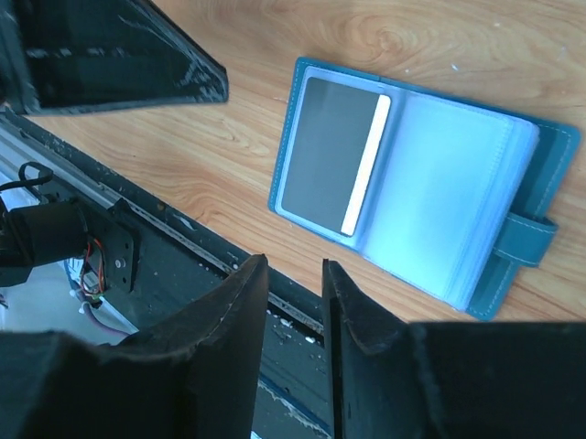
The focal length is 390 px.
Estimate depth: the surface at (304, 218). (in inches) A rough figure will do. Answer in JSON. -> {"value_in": 10}
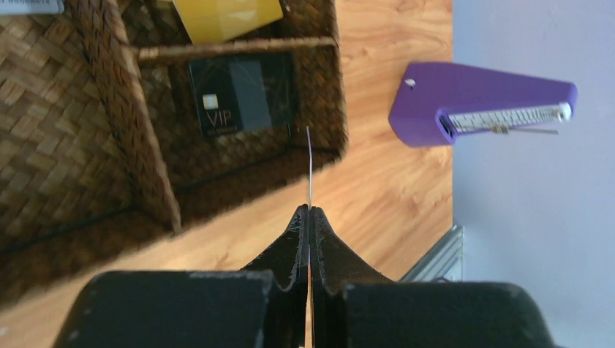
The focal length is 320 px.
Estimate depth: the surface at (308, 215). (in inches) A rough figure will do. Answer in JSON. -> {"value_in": 5}
